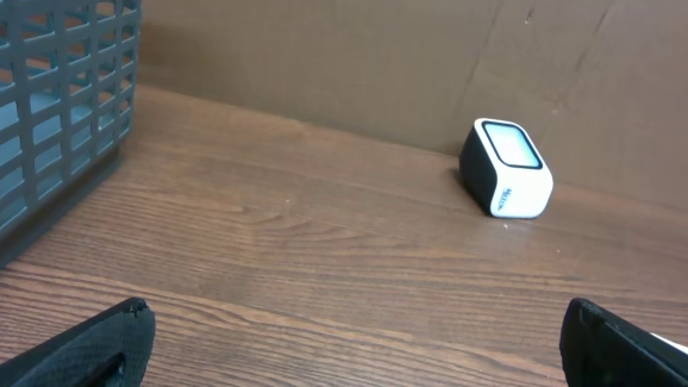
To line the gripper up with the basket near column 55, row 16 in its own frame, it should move 18.1 cm left and 6.1 cm up.
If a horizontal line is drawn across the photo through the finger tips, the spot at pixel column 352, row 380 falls below it.
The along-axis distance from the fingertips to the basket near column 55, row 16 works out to 18.5 cm.
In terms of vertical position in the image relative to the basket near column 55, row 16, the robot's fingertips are further down.
